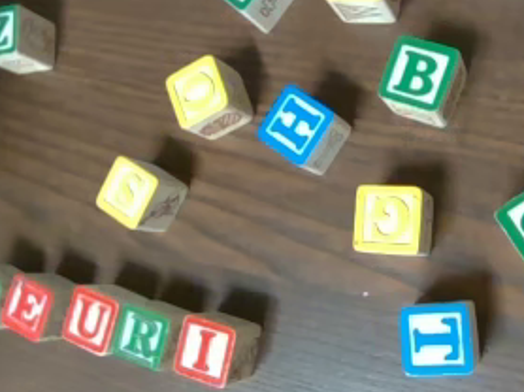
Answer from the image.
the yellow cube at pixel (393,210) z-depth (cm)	27.5
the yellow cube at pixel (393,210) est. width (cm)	3.5
